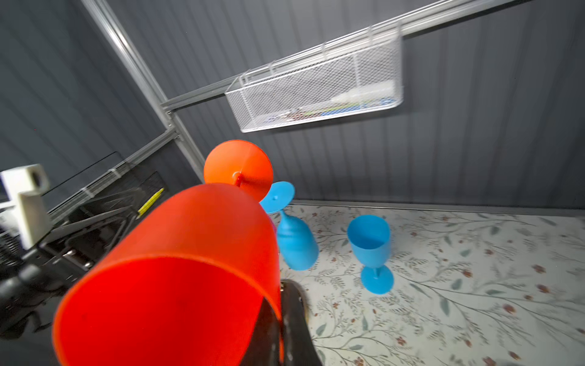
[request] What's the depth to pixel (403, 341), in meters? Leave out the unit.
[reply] 0.399
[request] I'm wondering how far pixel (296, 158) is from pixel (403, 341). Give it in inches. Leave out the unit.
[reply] 20.6
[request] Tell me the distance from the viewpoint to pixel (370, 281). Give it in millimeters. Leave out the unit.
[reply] 497
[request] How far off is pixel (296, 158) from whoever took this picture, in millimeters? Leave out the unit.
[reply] 726
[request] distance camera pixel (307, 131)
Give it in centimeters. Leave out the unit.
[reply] 64.1
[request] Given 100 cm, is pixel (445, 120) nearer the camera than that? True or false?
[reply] true
